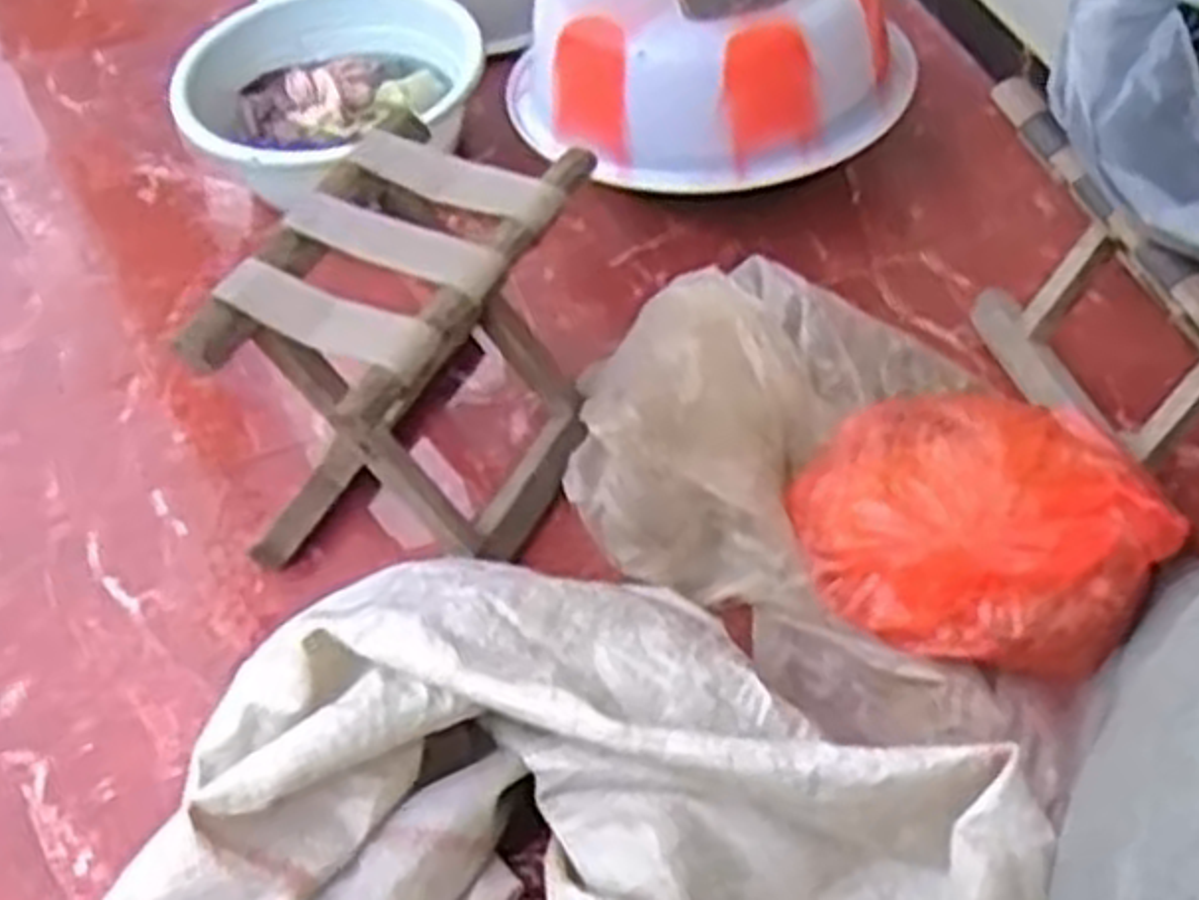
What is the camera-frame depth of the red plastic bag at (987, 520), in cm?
113.7
